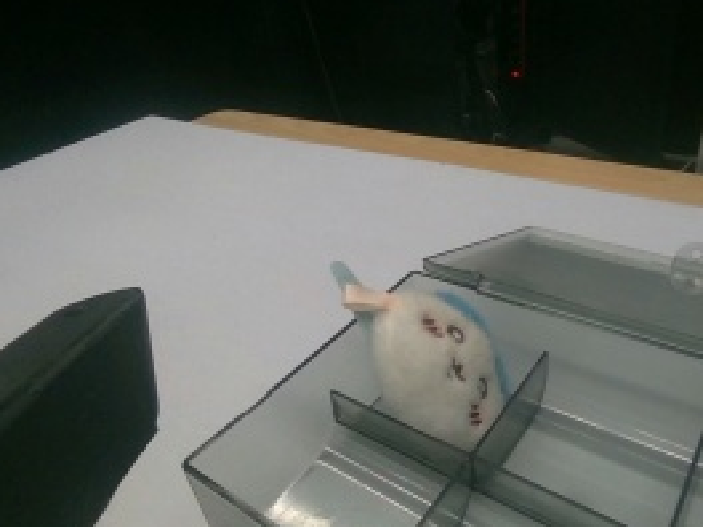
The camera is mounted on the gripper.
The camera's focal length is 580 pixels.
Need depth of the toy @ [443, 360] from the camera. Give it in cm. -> It's 19.3 centimeters away.
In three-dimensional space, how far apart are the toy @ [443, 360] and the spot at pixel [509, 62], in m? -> approx 2.064 meters
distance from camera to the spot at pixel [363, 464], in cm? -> About 21.2 centimeters from the camera.
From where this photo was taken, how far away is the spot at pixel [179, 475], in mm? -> The camera is 223 millimeters from the spot at pixel [179, 475].
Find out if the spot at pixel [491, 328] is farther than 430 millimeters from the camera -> no
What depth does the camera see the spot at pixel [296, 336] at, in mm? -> Around 292 millimeters.
